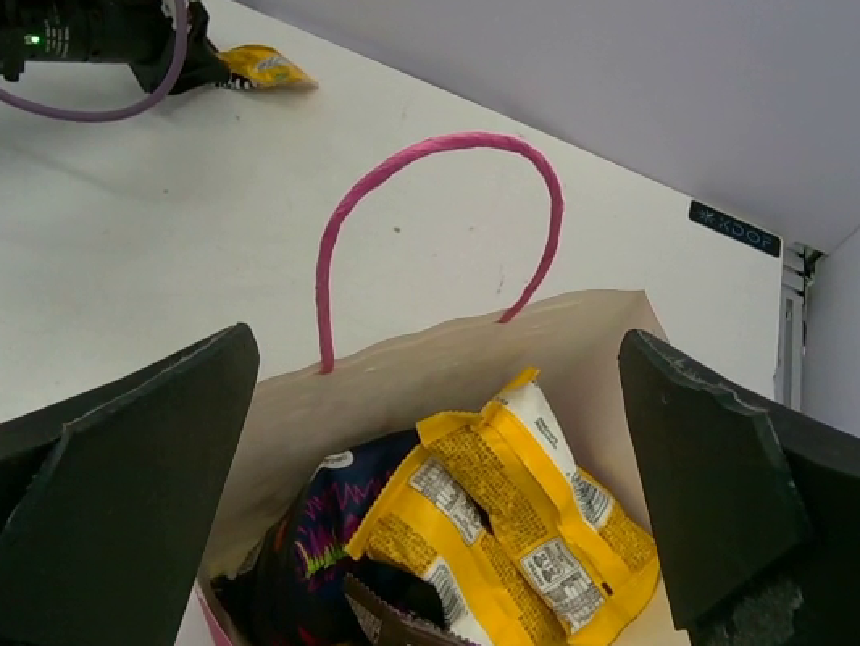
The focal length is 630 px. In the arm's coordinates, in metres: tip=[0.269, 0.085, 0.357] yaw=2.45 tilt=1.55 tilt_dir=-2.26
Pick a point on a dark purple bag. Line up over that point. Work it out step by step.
Dark purple bag: at (308, 556)
Going straight down, the gripper lands at: (376, 526)
Offset right in the picture ≈ -0.027 m
Offset up in the picture ≈ -0.010 m
Picture right, in the arm's axes = (cos(yaw), sin(yaw)) = (cos(2.45), sin(2.45)) = (-0.770, 0.638)
Picture up, in the arm's axes = (-sin(yaw), cos(yaw)) = (-0.638, -0.770)
Move = offset right × picture right + offset up × picture up = -0.027 × (-0.770, 0.638) + (-0.010) × (-0.638, -0.770) = (0.027, -0.010) m
New position = tip + move = (0.269, 0.085) + (0.027, -0.010) = (0.296, 0.075) m
Distance to move = √(0.027² + (-0.010)²) = 0.029 m
Lined up already (within 0.02 m)? 0.029 ≥ 0.02, so no
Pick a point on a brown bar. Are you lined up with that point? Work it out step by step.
Brown bar: at (409, 629)
Going straight down, the gripper lands at: (376, 526)
Offset right in the picture ≈ 0.015 m
Offset up in the picture ≈ -0.039 m
Picture right, in the arm's axes = (cos(yaw), sin(yaw)) = (cos(2.45), sin(2.45)) = (-0.770, 0.638)
Picture up, in the arm's axes = (-sin(yaw), cos(yaw)) = (-0.638, -0.770)
Move = offset right × picture right + offset up × picture up = 0.015 × (-0.770, 0.638) + (-0.039) × (-0.638, -0.770) = (0.013, 0.040) m
New position = tip + move = (0.269, 0.085) + (0.013, 0.040) = (0.282, 0.125) m
Distance to move = √(0.013² + 0.040²) = 0.042 m
Lined up (within 0.02 m)? 0.042 ≥ 0.02, so no
